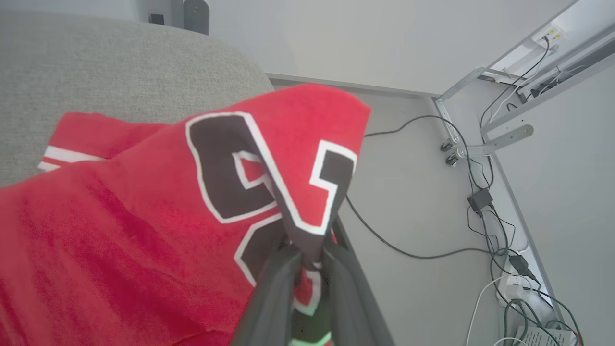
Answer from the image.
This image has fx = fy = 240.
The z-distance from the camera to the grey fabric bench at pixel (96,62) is 23.1 cm.
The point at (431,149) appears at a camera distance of 74.3 cm.
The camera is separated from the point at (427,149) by 74.3 cm.
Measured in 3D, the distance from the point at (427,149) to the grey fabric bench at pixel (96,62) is 78.5 cm.
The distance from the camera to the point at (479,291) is 60.1 cm.
